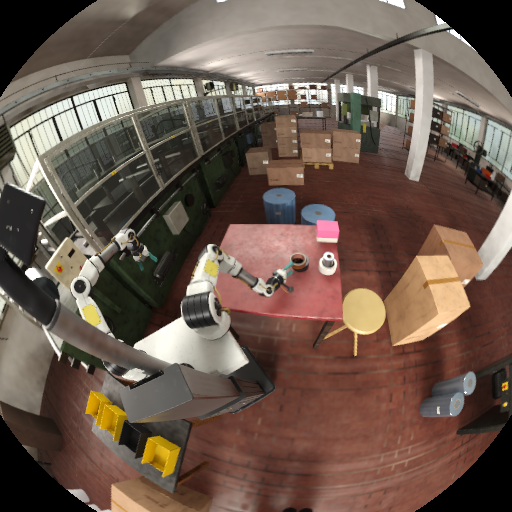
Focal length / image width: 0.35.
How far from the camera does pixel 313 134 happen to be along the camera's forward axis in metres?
3.26

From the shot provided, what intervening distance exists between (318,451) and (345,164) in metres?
5.31

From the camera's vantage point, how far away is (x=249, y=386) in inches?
29.40

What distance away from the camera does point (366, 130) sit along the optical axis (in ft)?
13.27

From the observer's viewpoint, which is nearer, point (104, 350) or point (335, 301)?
point (104, 350)

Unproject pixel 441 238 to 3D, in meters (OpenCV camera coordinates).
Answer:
(1.842, -0.174, 1.119)

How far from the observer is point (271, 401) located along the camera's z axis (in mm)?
1145

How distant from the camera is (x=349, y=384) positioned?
110.9 cm

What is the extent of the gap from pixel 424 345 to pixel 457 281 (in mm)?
780

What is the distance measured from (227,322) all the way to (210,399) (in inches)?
10.20

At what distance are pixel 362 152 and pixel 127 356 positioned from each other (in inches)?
265.69

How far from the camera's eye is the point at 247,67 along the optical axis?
468.3cm

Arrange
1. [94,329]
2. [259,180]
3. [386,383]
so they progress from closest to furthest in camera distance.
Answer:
[94,329]
[386,383]
[259,180]

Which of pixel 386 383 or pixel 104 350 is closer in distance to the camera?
pixel 104 350

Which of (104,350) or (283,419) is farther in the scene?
(283,419)

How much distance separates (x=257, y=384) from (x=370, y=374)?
993 mm

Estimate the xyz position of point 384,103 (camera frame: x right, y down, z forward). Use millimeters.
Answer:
(11644, -13819, 9217)

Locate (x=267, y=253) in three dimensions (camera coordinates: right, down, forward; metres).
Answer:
(0.073, -0.016, 1.150)

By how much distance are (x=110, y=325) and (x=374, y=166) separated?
19.822 feet

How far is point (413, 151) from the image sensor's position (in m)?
2.69

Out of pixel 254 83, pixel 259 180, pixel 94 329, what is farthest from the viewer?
pixel 254 83

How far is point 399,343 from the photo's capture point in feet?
3.78

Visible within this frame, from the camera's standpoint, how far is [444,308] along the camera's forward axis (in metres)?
0.69
